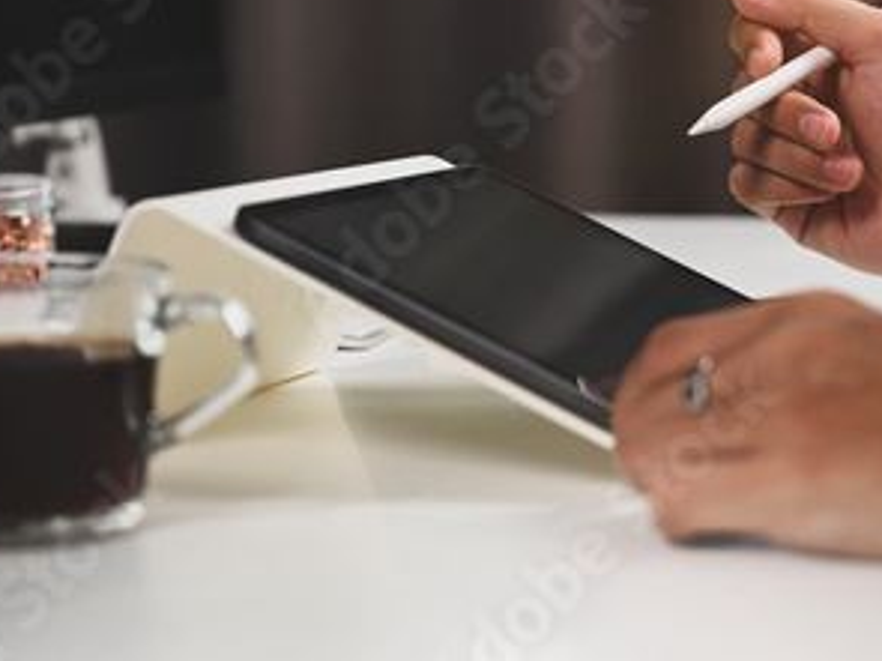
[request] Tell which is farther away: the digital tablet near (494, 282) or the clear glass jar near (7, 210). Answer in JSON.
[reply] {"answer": "clear glass jar"}
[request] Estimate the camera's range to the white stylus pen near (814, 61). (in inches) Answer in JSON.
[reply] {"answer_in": 57.0}
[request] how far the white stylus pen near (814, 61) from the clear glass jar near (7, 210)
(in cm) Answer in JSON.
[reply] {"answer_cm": 40.0}
